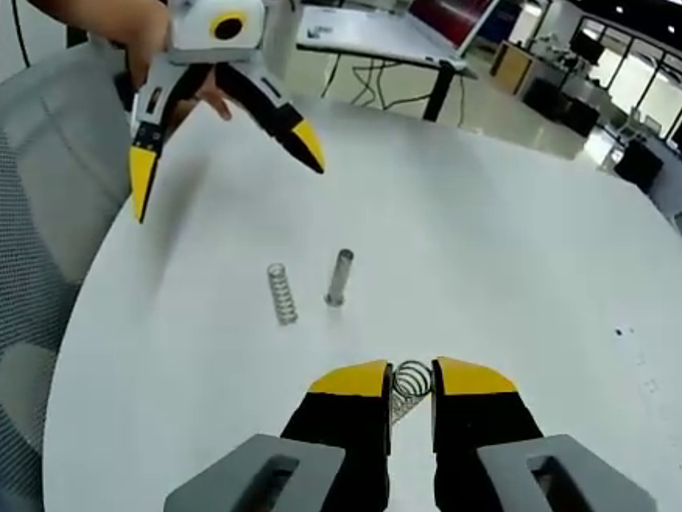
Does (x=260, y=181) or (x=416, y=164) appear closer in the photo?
(x=260, y=181)

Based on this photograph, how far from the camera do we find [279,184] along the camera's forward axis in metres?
0.372

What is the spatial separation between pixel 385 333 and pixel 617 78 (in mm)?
6502

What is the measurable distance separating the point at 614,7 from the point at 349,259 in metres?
6.779

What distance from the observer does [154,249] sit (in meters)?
0.274

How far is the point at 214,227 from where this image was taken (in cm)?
30.9

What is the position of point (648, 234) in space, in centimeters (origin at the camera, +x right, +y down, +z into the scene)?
(69.6, -2.6, 51.1)

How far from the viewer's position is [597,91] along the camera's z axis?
3.497 m

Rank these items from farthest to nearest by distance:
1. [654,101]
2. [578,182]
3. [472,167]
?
[654,101], [578,182], [472,167]

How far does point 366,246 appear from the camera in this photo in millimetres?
333

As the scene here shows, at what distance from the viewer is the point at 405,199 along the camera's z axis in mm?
400

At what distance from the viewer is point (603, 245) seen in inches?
17.00

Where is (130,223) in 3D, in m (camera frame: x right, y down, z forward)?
(-0.219, -0.025, 0.286)

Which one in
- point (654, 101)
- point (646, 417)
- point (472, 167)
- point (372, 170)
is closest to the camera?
point (646, 417)

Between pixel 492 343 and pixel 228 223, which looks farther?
pixel 228 223

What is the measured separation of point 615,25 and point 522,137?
390.7 cm

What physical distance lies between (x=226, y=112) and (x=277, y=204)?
0.116 m

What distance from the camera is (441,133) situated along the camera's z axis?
0.571 m

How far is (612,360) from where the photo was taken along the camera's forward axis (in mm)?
270

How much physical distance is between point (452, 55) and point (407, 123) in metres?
0.169

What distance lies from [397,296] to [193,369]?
0.186 metres

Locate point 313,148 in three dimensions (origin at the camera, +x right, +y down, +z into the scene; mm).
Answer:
(-25, -92, 274)

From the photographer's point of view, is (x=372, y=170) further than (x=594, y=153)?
No
